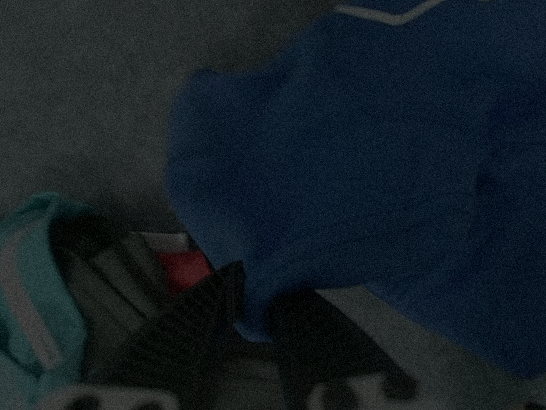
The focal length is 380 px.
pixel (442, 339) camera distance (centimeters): 24.5
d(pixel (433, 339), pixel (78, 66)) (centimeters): 29.8
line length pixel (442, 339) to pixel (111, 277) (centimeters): 20.6
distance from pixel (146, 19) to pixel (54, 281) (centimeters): 17.2
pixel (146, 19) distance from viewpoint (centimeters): 25.3
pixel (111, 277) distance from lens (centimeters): 22.3
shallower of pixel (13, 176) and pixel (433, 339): pixel (433, 339)
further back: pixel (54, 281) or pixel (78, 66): pixel (78, 66)
